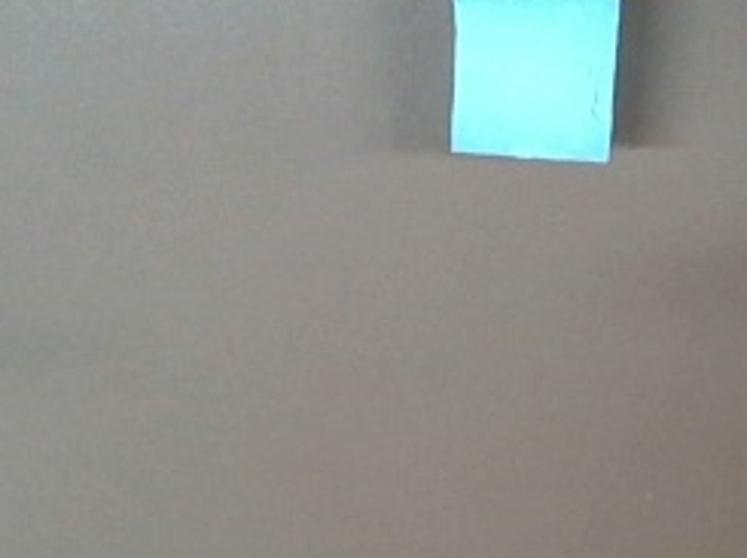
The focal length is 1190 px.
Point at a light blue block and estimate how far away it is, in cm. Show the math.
Pixel: (535, 44)
Opposite edges: (455, 68), (613, 75)
Size in pixels = √((613 − 455)² + (75 − 68)²) = 158 px
Actual size ≈ 5.7 cm
Depth = focal length × actual size ÷ size in pixels = 1190 × 5.7 ÷ 158 = 42.9 cm
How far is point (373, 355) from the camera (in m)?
0.529
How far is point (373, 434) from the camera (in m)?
0.542
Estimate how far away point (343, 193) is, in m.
0.503
